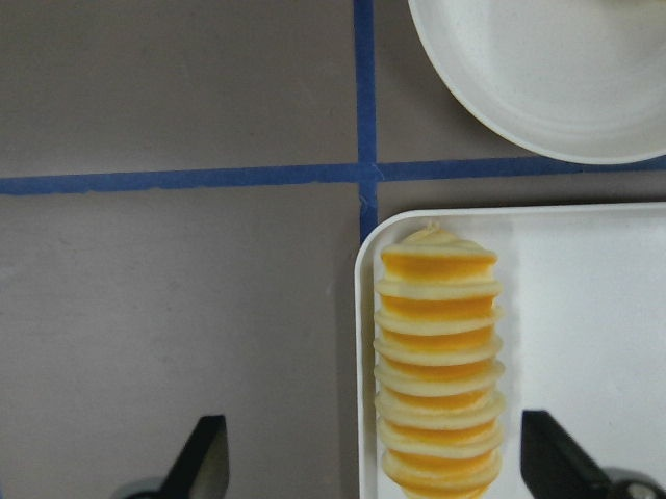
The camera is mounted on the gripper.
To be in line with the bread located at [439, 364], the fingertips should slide 3.9 centimeters right.
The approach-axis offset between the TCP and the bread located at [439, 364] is 7.4 centimeters.
